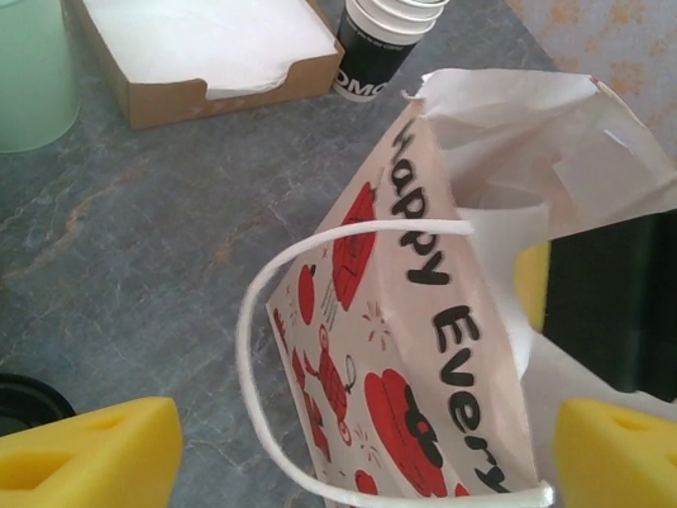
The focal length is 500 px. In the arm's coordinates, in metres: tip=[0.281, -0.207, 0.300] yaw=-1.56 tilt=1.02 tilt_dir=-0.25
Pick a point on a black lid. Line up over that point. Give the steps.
Black lid: at (5, 403)
Spot straight below the gripper: (202, 491)
Gap right in the image ≈ -0.118 m
Gap up in the image ≈ 0.040 m
Image right, in the arm's axes = (cos(yaw), sin(yaw)) = (cos(-1.56), sin(-1.56)) = (0.011, -1.000)
Image up, in the arm's axes = (-sin(yaw), cos(yaw)) = (1.000, 0.011)
Move = gap right × image right + gap up × image up = -0.118 × (0.011, -1.000) + 0.040 × (1.000, 0.011) = (0.039, 0.118) m
Target = tip + move = (0.281, -0.207) + (0.039, 0.118) = (0.320, -0.089) m
Length of the move = √(0.039² + 0.118²) = 0.124 m
Lined up before moving (within 0.02 m)? 0.124 ≥ 0.02, so no
